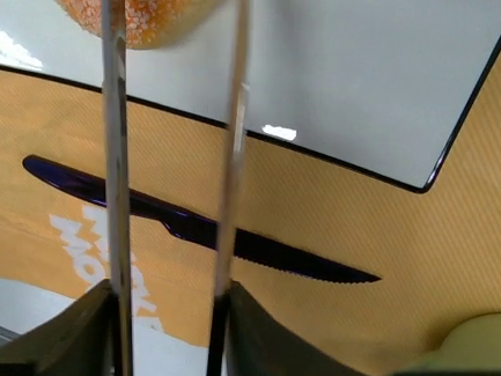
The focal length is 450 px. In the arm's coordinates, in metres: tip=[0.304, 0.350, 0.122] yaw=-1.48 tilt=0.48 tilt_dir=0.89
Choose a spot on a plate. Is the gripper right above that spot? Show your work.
Plate: at (376, 49)
Going straight down, the gripper lands at: (248, 174)
Error right in the image ≈ 0.048 m
Error up in the image ≈ 0.065 m
Image right, in the arm's axes = (cos(yaw), sin(yaw)) = (cos(-1.48), sin(-1.48)) = (0.091, -0.996)
Image up, in the arm's axes = (-sin(yaw), cos(yaw)) = (0.996, 0.091)
Move = error right × image right + error up × image up = 0.048 × (0.091, -0.996) + 0.065 × (0.996, 0.091) = (0.069, -0.042) m
Target = tip + move = (0.304, 0.350) + (0.069, -0.042) = (0.373, 0.308) m
Length of the move = √(0.069² + (-0.042)²) = 0.081 m
Lined up (within 0.02 m)? 0.081 ≥ 0.02, so no
